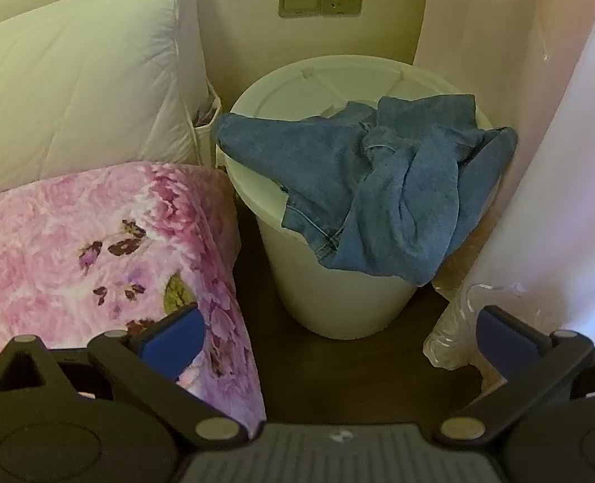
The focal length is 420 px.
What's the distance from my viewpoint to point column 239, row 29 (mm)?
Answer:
Depth: 701mm.
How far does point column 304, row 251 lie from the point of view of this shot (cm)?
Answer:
Its depth is about 65.1cm.
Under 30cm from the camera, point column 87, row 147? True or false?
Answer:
false
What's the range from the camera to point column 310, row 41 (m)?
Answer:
The depth is 0.735m.
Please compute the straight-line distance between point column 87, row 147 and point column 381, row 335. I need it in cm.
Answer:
Looks like 73.9cm.
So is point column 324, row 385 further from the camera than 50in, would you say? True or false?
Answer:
false
